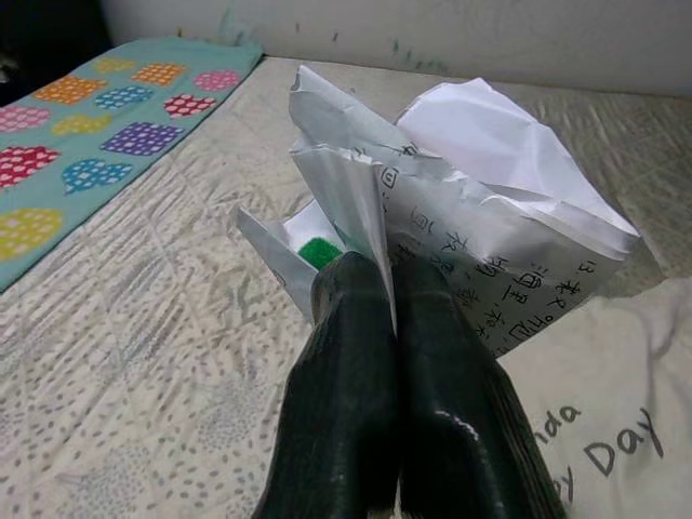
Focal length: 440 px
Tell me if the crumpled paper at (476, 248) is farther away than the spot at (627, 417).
no
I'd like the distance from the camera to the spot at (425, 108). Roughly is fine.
10 cm
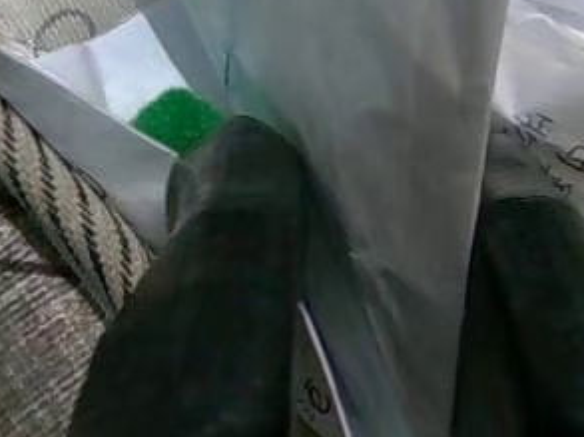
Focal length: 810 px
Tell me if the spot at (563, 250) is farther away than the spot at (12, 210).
no
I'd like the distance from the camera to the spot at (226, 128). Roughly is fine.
10 cm
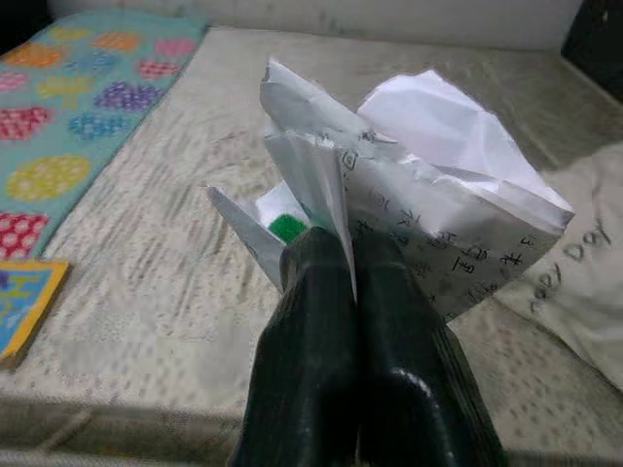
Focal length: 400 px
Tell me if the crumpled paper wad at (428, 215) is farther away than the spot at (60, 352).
no
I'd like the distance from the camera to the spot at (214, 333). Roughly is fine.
48 cm
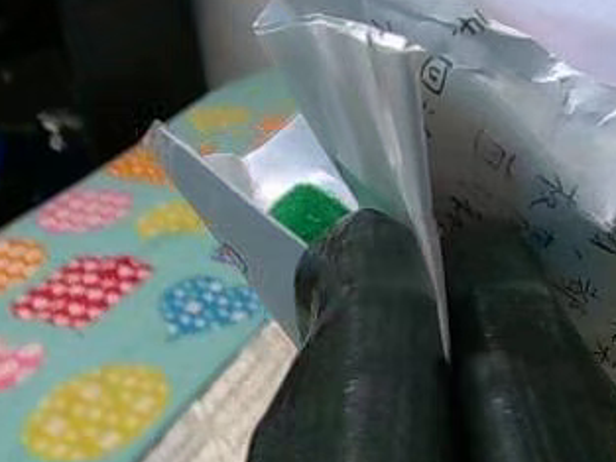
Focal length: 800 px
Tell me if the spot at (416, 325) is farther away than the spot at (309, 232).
no
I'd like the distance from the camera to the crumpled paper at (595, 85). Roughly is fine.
8 cm
